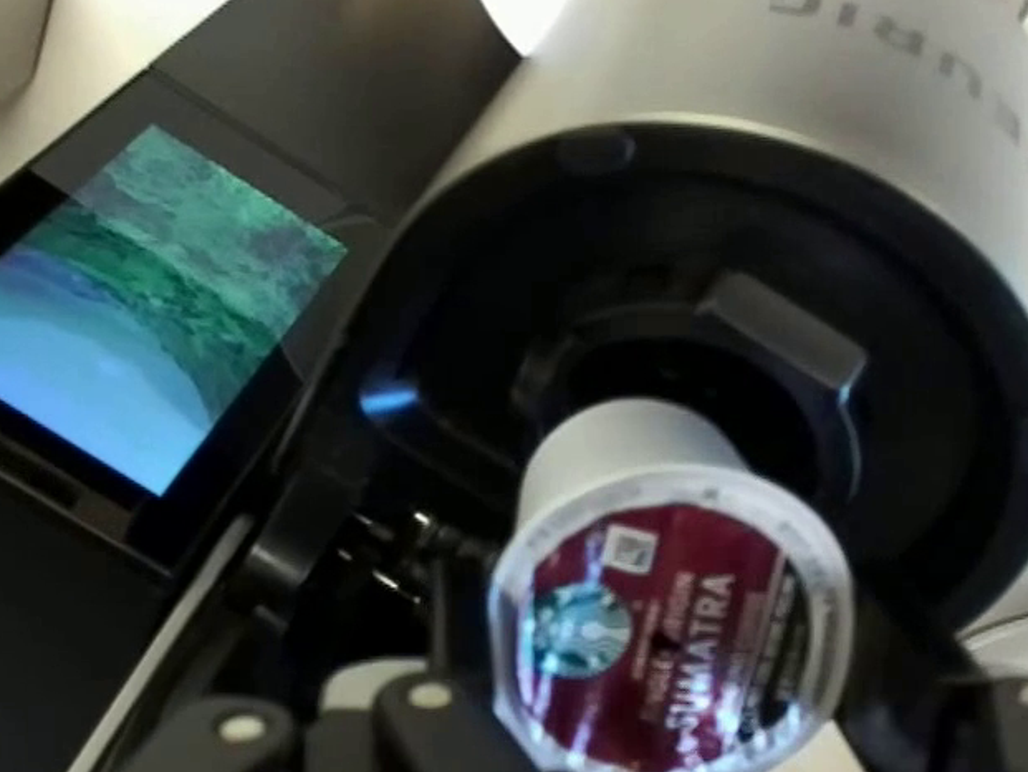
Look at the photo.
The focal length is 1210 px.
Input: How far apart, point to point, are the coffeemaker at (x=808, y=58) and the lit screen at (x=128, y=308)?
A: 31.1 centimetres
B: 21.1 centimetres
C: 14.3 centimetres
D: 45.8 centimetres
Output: C: 14.3 centimetres
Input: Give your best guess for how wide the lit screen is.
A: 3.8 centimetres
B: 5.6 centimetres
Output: B: 5.6 centimetres
